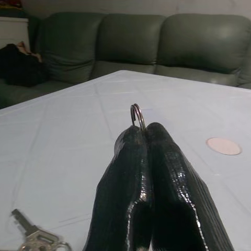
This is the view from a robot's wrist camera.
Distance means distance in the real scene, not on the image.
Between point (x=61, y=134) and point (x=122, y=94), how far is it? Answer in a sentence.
distance from point (x=122, y=94) to point (x=61, y=134) is roughly 0.235 m
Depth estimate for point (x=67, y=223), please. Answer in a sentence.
Relative to the camera, point (x=67, y=223) sits at a depth of 0.183 m.
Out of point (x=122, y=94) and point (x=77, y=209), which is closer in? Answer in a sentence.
Measured from the camera, the closer of point (x=122, y=94) and point (x=77, y=209) is point (x=77, y=209).
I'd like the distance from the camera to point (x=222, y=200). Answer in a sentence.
Relative to the camera, point (x=222, y=200) sits at a depth of 0.219 m.
